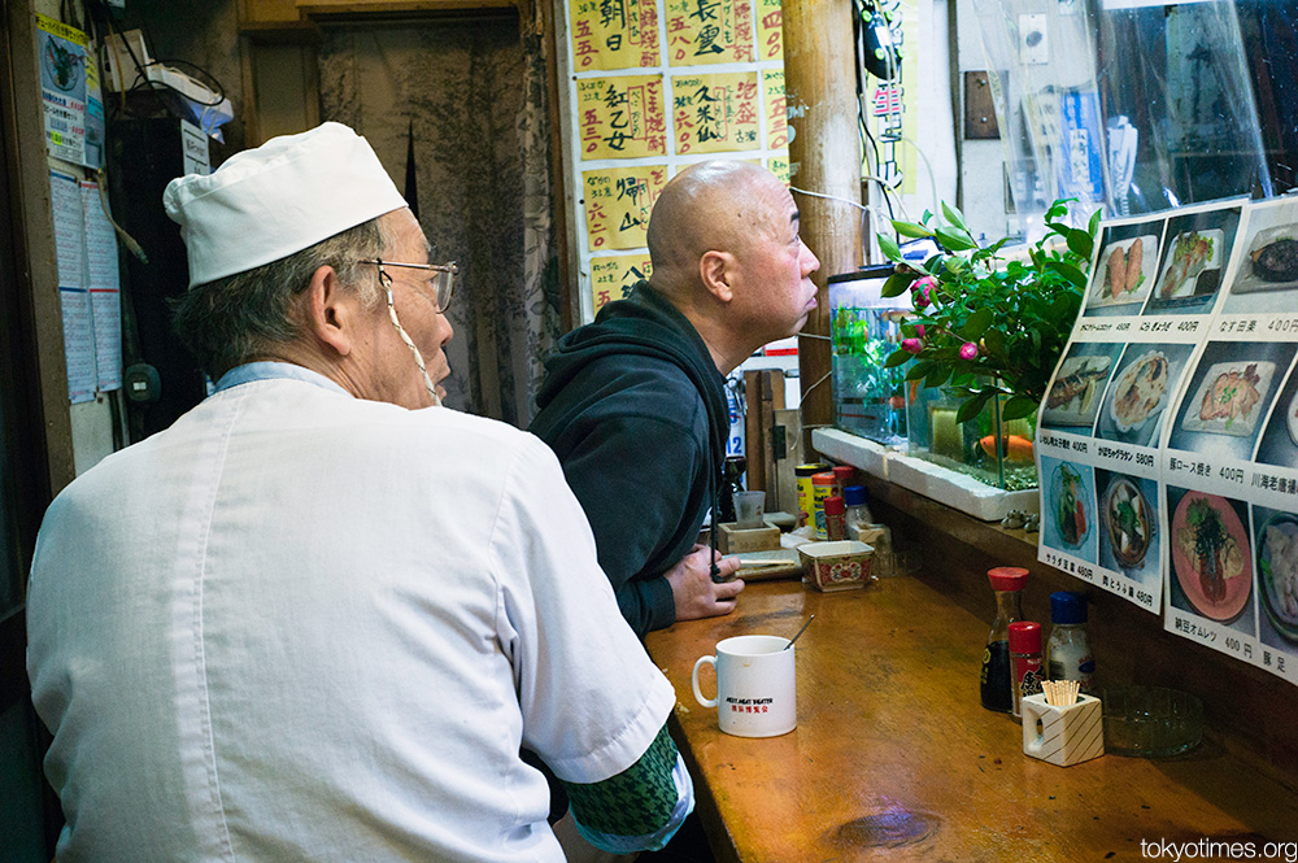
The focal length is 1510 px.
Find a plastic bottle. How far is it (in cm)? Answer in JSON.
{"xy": [1000, 637], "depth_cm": 141.8}
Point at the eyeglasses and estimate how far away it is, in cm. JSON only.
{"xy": [439, 277], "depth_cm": 144.9}
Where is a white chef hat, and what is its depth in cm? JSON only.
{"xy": [279, 199], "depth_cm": 126.4}
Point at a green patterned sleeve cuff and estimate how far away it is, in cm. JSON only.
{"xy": [635, 801], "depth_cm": 120.6}
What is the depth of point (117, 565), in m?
1.121
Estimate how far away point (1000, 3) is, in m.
1.874
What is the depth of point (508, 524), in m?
1.121
